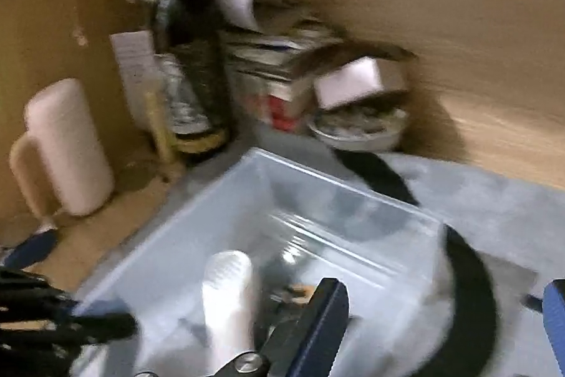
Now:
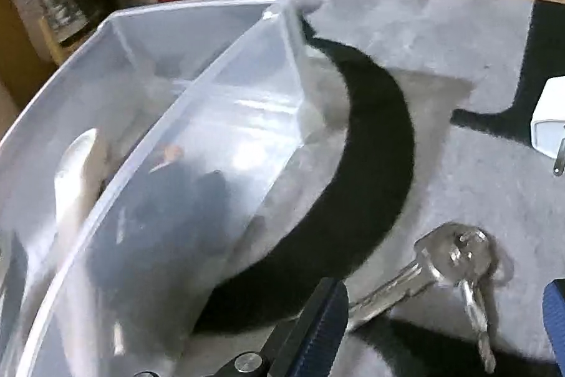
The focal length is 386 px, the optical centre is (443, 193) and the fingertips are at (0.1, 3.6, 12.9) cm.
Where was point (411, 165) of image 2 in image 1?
[494, 333]
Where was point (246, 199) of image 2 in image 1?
[376, 339]
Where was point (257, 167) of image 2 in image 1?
[383, 316]
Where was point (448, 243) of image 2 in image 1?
out of view
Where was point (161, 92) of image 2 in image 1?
[285, 224]
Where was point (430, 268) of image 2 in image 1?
out of view
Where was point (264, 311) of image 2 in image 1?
out of view
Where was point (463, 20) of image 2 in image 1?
[533, 215]
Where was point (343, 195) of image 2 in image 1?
[451, 349]
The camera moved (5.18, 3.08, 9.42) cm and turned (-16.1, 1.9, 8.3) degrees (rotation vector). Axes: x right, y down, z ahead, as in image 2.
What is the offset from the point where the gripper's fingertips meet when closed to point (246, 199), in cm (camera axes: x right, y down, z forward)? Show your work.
Same point in image 1: (376, 339)
Lens distortion: too large to triangulate
Depth by eye ≈ 15.8 cm
Right of the camera ≈ -8.9 cm
Down from the camera ≈ 0.3 cm
Offset = (right, down, depth) − fingertips = (-8.9, 0.3, 15.8) − (0.1, 3.6, 12.9) = (-9.0, -3.3, 2.9) cm
Between the fingers? no
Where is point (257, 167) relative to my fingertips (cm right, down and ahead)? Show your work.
Same point in image 1: (383, 316)
Lens distortion: too large to triangulate
Depth by eye ≈ 16.2 cm
Right of the camera ≈ -8.5 cm
Down from the camera ≈ -1.2 cm
Offset = (right, down, depth) − fingertips = (-8.5, -1.2, 16.2) − (0.1, 3.6, 12.9) = (-8.6, -4.8, 3.3) cm
Between the fingers? no
